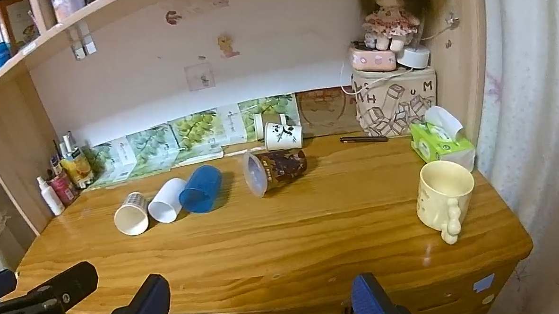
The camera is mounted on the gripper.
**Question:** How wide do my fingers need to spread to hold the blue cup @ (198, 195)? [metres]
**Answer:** approximately 0.065 m

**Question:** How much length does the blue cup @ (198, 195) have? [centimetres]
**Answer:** approximately 10.6 cm

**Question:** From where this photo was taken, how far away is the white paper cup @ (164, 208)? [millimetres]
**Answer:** approximately 564 mm

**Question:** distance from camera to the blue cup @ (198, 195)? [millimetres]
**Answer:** approximately 560 mm

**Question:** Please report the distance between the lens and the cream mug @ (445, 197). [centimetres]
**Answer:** approximately 35.2 cm

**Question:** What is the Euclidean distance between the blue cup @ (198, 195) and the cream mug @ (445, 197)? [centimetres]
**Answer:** approximately 43.5 cm

